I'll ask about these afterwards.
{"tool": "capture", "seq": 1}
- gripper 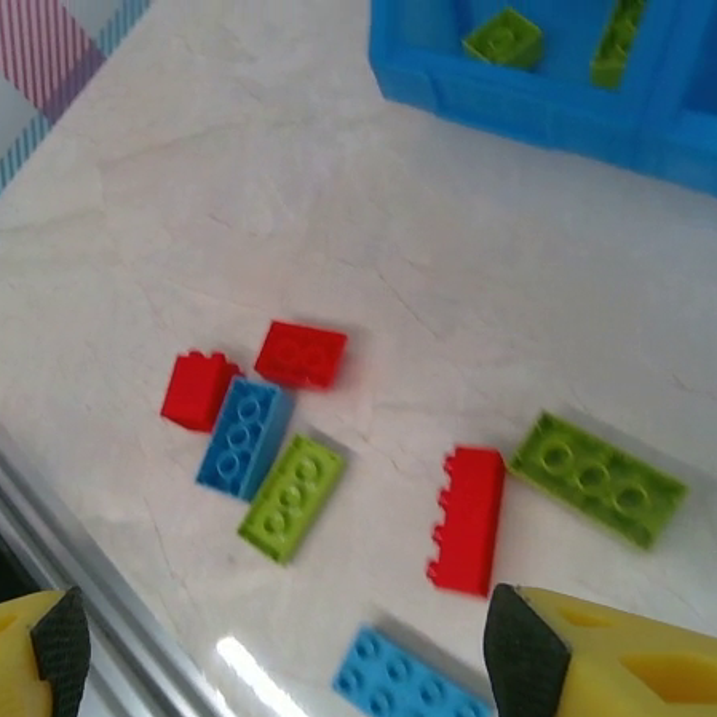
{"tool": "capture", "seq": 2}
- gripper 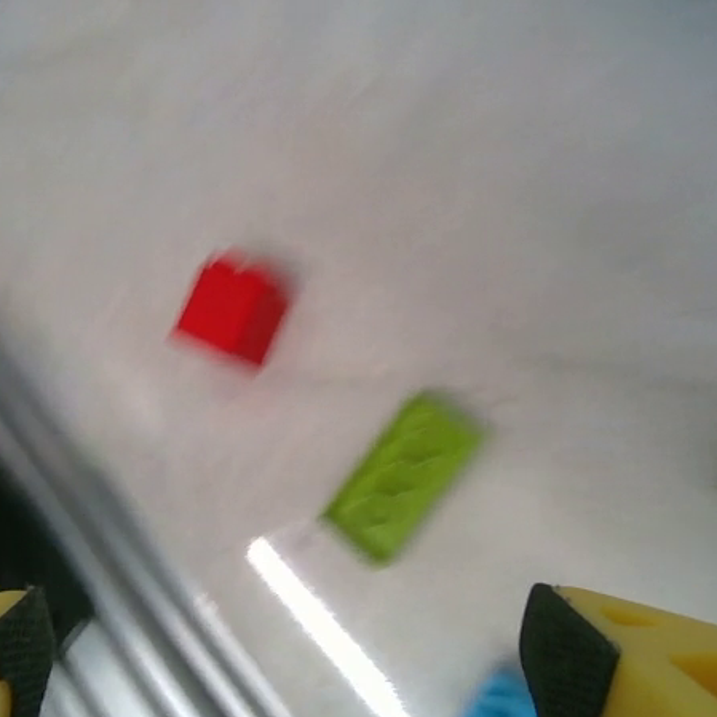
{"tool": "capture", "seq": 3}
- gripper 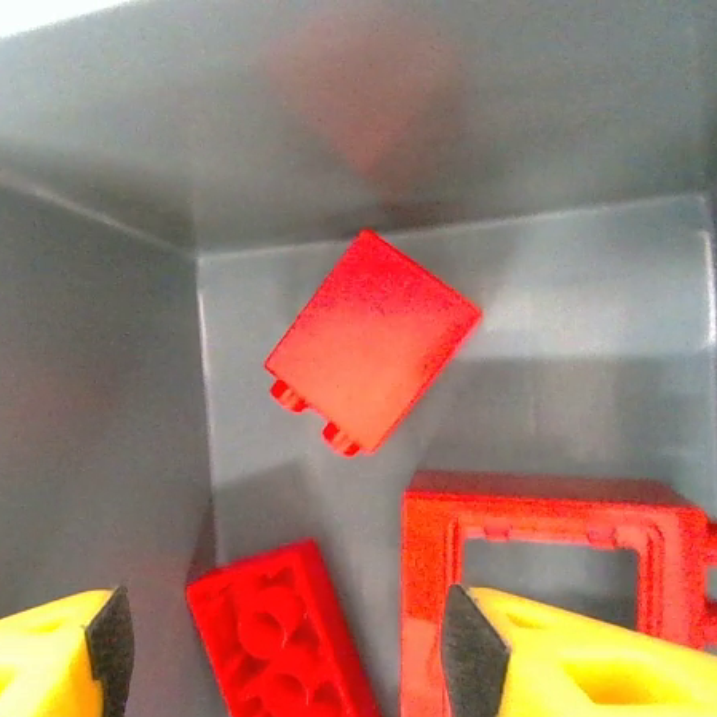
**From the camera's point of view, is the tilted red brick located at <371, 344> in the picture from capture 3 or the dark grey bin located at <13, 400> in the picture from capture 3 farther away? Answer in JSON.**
{"estimate": "tilted red brick"}

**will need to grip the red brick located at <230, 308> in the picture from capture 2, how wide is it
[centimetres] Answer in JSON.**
{"estimate_cm": 4.2}

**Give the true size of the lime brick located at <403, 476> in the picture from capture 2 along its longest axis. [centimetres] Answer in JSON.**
{"estimate_cm": 6.8}

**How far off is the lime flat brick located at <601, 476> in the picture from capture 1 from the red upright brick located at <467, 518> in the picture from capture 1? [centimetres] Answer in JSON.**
{"estimate_cm": 5.9}

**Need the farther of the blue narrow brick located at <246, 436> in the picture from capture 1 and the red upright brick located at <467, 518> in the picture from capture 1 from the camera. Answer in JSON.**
{"estimate": "blue narrow brick"}

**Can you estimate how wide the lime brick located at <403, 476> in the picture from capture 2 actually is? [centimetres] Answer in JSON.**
{"estimate_cm": 3.1}

